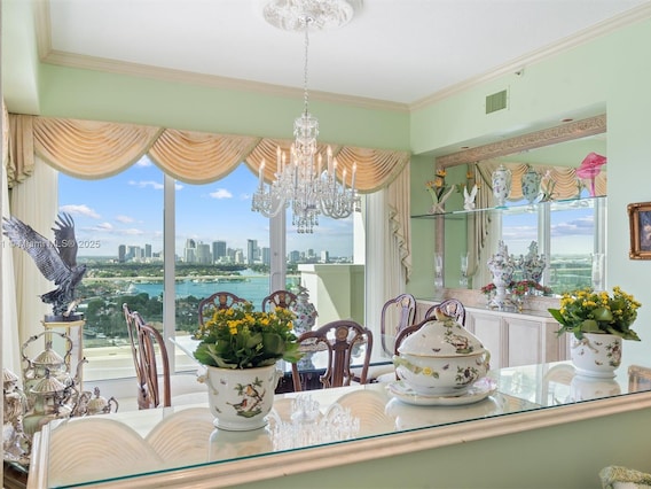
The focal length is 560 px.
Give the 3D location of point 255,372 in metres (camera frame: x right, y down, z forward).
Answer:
(-0.15, 0.26, 1.15)

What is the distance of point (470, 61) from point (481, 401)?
3343mm

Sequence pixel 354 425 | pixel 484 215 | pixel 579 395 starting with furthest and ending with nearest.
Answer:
pixel 484 215, pixel 579 395, pixel 354 425

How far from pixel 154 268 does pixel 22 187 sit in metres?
1.14

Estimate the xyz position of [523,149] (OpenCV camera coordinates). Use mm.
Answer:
(1632, -781, 4623)

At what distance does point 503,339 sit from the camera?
14.3 feet

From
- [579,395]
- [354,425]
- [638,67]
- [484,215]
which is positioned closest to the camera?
[354,425]

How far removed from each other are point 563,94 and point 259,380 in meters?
3.52

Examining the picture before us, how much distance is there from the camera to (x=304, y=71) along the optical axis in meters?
4.35

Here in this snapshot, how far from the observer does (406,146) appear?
5.40 metres

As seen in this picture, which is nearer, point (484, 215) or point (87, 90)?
point (87, 90)

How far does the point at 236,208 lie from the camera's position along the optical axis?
4.87 m

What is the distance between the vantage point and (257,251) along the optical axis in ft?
16.2

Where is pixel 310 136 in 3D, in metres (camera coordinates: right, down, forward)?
(-0.10, -0.69, 3.58)

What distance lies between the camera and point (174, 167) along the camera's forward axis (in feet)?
14.4

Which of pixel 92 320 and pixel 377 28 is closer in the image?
pixel 377 28

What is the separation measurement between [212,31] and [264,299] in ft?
7.04

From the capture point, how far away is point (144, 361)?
2.90 metres

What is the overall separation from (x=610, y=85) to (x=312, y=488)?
342 centimetres

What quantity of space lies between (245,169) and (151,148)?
0.87 meters

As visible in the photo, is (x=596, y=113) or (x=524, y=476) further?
(x=596, y=113)

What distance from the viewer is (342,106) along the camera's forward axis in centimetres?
507

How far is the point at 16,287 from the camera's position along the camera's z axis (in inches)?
154
